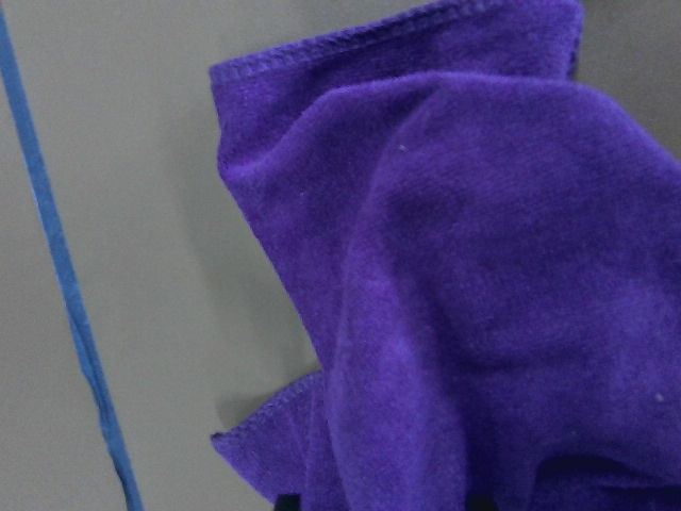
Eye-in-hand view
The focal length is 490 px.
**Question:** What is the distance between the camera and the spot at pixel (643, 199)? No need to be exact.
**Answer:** Approx. 11 cm

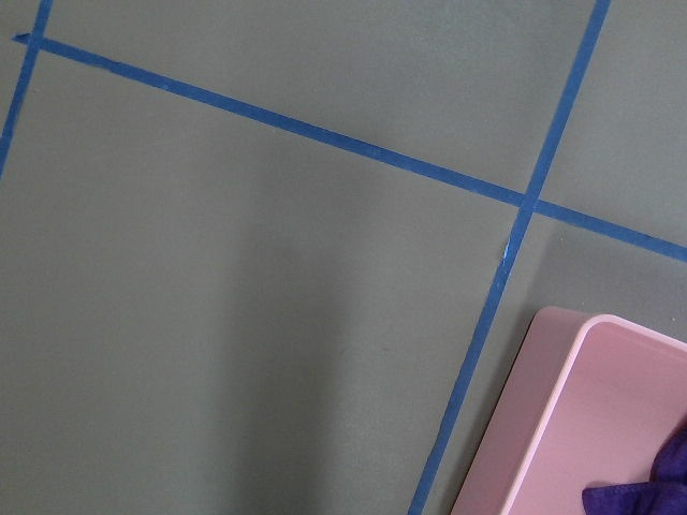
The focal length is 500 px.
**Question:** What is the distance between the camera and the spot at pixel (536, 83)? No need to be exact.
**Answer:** Approx. 36 cm

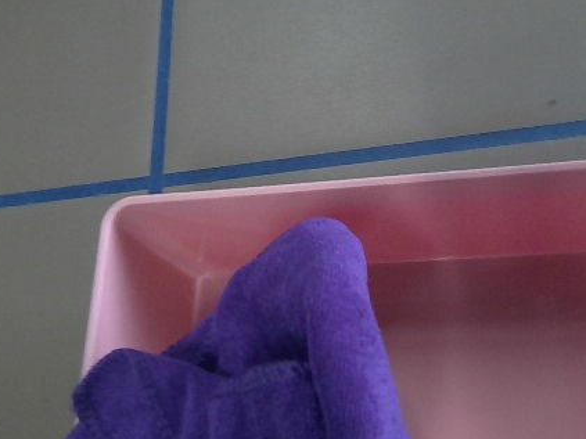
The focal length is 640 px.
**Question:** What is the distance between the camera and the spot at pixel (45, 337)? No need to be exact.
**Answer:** Approx. 42 cm

